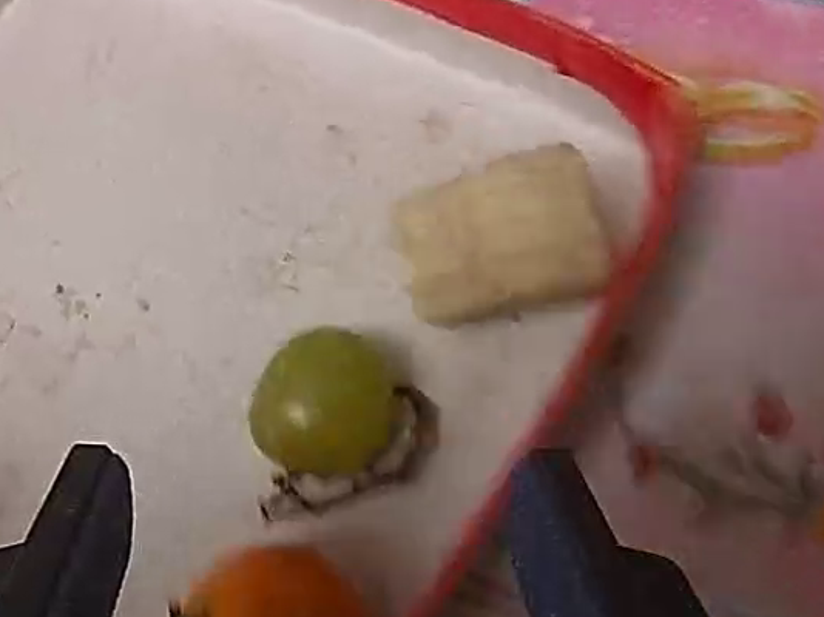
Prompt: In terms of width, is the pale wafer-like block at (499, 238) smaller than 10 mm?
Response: no

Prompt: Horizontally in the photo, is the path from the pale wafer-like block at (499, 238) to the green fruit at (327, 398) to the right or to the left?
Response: left

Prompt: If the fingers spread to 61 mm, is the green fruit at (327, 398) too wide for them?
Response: no

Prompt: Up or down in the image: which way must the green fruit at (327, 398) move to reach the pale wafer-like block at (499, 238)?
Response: up

